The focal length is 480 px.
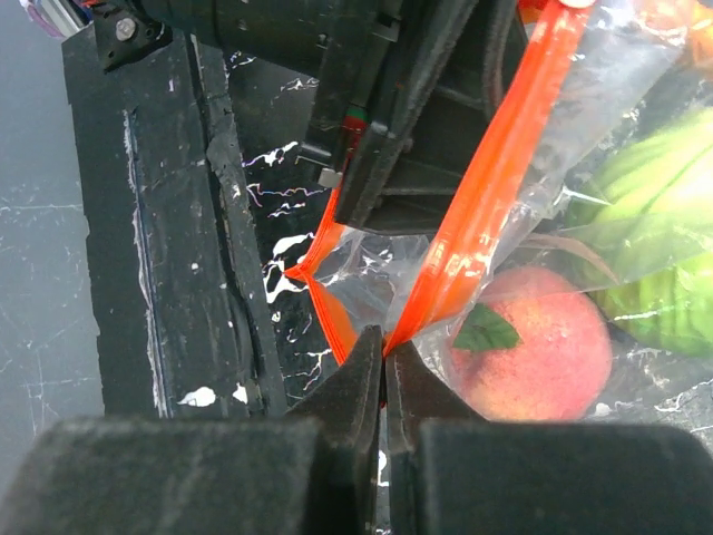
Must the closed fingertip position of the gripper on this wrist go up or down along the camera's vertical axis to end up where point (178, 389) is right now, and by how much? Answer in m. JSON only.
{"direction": "down", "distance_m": 0.063}

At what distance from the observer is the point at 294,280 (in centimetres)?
31.5

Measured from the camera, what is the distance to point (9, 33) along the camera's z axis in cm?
48.1

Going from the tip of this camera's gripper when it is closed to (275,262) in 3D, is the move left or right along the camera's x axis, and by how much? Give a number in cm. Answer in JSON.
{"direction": "left", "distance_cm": 6.1}

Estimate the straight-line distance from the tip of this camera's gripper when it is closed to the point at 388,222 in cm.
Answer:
4.4

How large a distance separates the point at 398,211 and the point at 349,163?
0.028m

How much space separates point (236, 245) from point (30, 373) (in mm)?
210

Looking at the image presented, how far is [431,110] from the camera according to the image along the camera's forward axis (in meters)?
0.139

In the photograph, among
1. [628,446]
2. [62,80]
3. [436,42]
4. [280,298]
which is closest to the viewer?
[628,446]

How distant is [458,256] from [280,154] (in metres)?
0.251

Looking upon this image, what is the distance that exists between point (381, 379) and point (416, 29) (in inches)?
3.46

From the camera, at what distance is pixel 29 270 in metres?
0.417

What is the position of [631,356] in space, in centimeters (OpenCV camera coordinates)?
(13.5, 4.3, 22.7)

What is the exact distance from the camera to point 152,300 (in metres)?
0.360

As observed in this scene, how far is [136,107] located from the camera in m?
0.398

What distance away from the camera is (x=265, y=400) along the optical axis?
31.3 centimetres

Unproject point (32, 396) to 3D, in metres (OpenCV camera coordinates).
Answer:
(-0.253, 0.101, 0.393)

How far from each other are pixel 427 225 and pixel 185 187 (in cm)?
24.7

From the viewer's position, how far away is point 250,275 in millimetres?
331

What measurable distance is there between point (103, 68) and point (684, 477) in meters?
0.484

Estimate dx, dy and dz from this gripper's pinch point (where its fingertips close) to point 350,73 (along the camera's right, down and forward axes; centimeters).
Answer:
(-1.0, -7.3, -1.7)

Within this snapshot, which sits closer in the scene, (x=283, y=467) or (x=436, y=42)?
(x=283, y=467)

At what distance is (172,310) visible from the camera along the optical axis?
1.157 feet

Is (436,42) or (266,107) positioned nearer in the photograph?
(436,42)

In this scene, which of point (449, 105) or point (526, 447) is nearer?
point (526, 447)

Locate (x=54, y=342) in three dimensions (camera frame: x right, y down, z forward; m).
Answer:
(-0.236, 0.059, 0.392)

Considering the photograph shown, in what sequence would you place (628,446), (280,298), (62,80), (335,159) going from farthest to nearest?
(62,80)
(280,298)
(335,159)
(628,446)
